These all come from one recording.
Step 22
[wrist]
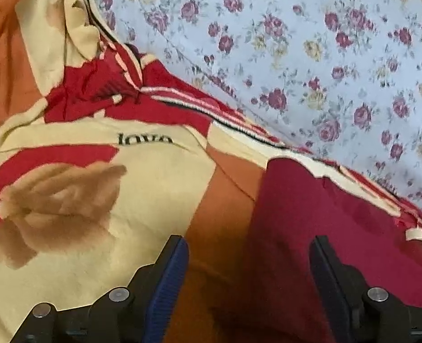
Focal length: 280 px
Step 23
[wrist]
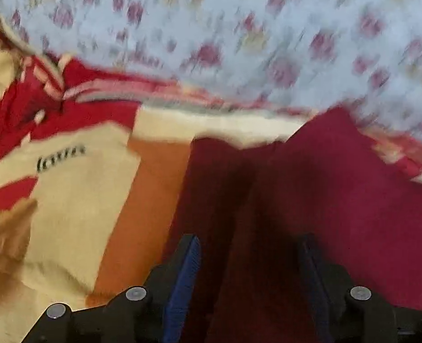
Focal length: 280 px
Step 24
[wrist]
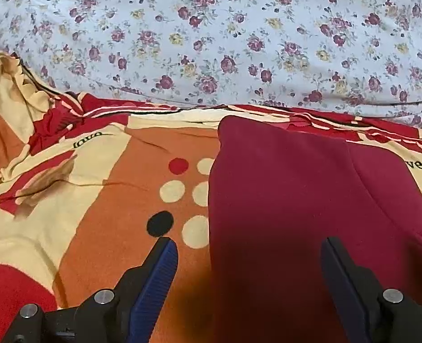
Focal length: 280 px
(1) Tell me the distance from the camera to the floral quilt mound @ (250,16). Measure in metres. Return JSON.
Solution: {"answer_m": 0.432}
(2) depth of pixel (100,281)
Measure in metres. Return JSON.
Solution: {"answer_m": 0.218}
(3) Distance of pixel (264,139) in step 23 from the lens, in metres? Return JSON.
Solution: {"answer_m": 0.245}
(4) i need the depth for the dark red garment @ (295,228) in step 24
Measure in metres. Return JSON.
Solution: {"answer_m": 0.190}
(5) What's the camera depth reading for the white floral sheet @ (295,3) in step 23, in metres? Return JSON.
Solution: {"answer_m": 0.222}
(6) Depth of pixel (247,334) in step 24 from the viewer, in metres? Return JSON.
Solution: {"answer_m": 0.146}
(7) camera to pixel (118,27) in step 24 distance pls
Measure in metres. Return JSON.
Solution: {"answer_m": 0.461}
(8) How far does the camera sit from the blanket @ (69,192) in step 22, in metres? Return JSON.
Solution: {"answer_m": 0.185}
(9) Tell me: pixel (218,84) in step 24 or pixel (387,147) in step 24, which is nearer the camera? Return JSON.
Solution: {"answer": "pixel (387,147) in step 24"}
